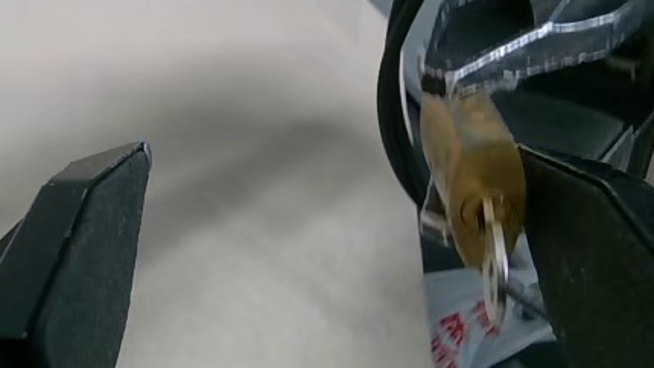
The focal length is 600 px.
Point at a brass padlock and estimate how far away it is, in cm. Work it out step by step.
Pixel: (470, 151)
Opposite edges: (437, 187), (521, 159)
Size in pixels = √((521 − 437)² + (187 − 159)²) = 89 px
Real size ≈ 1.4 cm
Depth = focal length × real size ÷ size in pixels = 600 × 1.4 ÷ 89 = 9.4 cm
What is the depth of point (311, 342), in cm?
27.6
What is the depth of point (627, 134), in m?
0.13
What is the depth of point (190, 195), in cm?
27.4
